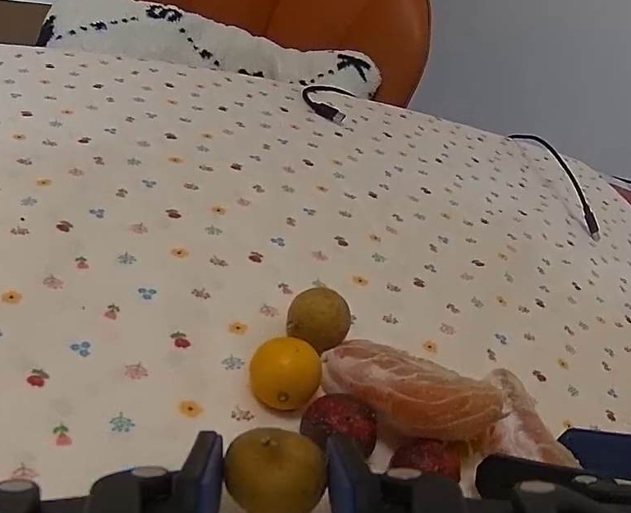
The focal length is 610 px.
What's the distance to the spot at (13, 467) from the camera position? Roughly is fine.
=> 6 inches or so.
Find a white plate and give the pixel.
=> This photo doesn't show any white plate.
Which sits closer to the camera, the spot at (284, 403) or the spot at (119, 6), in this frame?
=> Closer: the spot at (284, 403)
Find any greenish-yellow round citrus. Give the pixel, then the depth in inches.
=> (274, 474), 6 inches
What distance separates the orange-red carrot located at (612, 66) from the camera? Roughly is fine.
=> This image doesn't seem to have an orange-red carrot in it.
